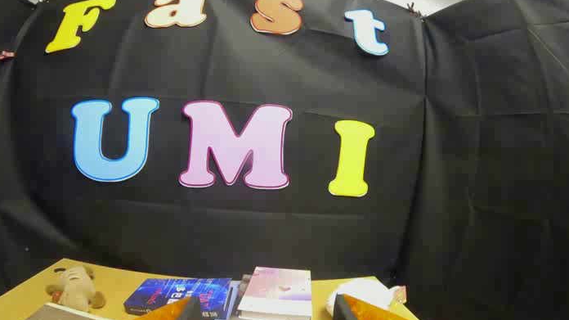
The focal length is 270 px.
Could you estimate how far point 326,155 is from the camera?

92.5 centimeters

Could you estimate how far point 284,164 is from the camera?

89.4 centimeters

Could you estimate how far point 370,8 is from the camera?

99.1 centimeters

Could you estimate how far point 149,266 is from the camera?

79.6 centimeters

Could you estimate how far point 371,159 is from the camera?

96.2 centimeters

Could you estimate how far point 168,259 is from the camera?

80.9 centimeters

